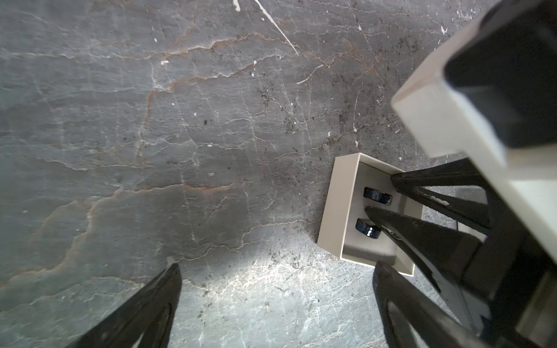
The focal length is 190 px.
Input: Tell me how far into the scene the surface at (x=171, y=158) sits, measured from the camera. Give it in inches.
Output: 5.1 in
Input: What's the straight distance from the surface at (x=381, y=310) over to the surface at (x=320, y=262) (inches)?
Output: 3.0 in
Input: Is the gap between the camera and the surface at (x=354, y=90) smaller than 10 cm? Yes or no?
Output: no
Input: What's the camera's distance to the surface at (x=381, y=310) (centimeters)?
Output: 8.6 cm
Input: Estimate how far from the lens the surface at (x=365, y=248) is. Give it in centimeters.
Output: 17.6 cm
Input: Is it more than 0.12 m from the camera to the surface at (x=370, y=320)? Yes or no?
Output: yes
